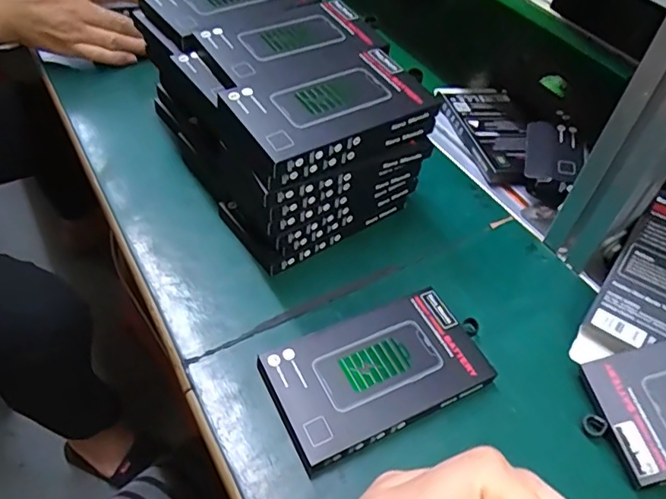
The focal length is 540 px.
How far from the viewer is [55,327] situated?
0.73m

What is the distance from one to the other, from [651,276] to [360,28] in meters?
0.29

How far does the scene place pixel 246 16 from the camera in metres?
0.43

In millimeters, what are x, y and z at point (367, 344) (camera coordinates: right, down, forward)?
(22, 62, 349)

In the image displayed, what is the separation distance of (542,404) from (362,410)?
4.80 inches

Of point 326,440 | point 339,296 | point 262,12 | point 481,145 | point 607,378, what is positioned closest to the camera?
point 326,440

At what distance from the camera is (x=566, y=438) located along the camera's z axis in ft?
1.10

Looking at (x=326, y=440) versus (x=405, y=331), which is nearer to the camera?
(x=326, y=440)

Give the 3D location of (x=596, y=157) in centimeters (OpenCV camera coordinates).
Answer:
(18.3, -6.4, 37.4)

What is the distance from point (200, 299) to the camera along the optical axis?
1.250ft

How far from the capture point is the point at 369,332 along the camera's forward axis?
355 mm

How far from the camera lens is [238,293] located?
38.5 centimetres

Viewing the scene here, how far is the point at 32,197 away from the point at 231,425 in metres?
0.92

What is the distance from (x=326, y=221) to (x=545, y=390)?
18.9 centimetres

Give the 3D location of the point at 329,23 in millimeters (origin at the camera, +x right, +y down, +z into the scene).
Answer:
(-2, -179, 427)

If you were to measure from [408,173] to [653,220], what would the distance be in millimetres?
184

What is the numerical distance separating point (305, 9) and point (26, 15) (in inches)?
12.79

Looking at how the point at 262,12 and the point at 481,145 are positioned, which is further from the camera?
the point at 481,145

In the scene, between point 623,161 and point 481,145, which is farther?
point 481,145

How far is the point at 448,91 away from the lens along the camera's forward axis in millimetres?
558

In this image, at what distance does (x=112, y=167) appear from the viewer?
472 millimetres

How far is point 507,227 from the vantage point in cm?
45.2

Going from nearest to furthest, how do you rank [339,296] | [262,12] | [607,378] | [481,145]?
[607,378]
[339,296]
[262,12]
[481,145]
